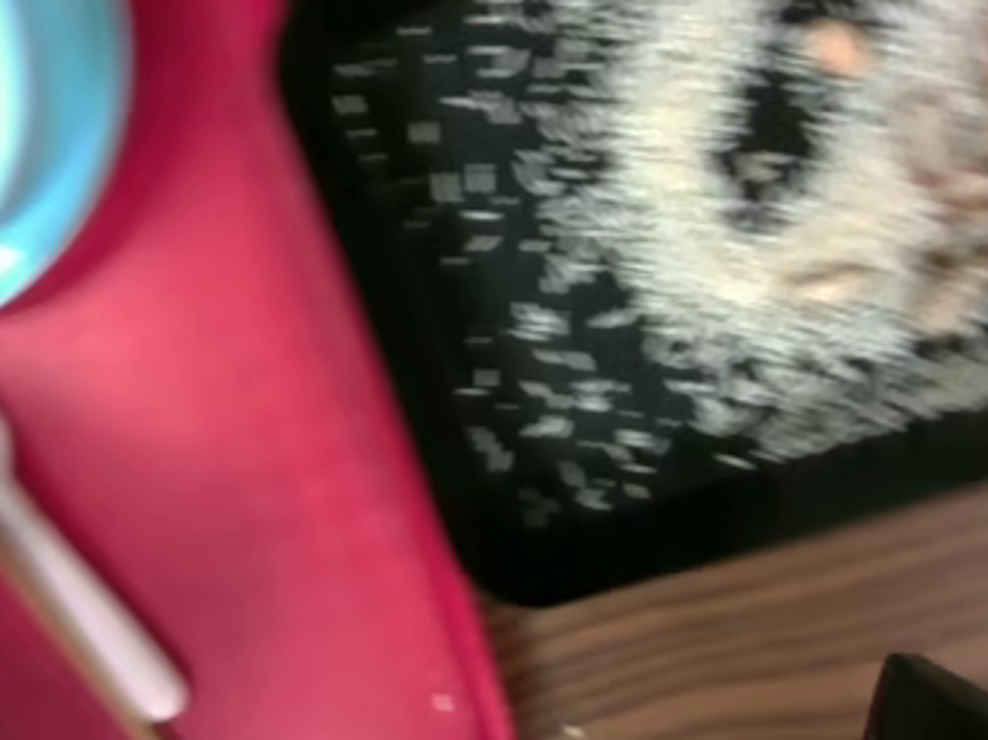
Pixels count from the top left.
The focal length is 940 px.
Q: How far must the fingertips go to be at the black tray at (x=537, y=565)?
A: About 19.7 cm
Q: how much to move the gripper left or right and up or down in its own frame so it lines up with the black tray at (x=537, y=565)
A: Right by 3.6 cm, down by 10.7 cm
